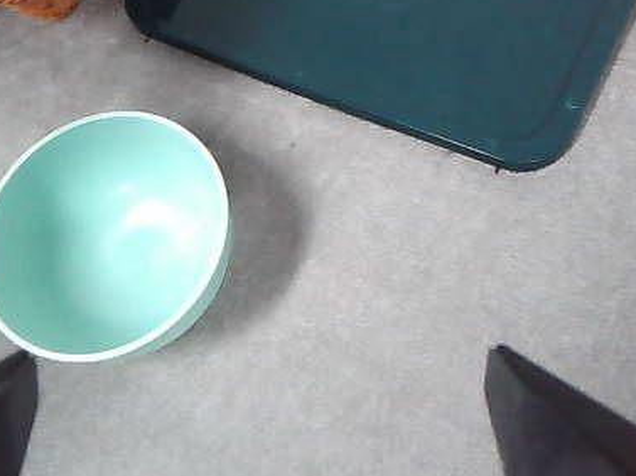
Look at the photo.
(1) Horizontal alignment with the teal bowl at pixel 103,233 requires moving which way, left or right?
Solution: left
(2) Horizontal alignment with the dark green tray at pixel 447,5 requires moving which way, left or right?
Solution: right
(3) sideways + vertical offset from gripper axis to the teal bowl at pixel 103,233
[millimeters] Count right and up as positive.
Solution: -83, -94
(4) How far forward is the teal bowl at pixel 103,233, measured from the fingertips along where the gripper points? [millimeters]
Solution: 260
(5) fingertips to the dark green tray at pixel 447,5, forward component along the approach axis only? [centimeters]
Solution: 31.0
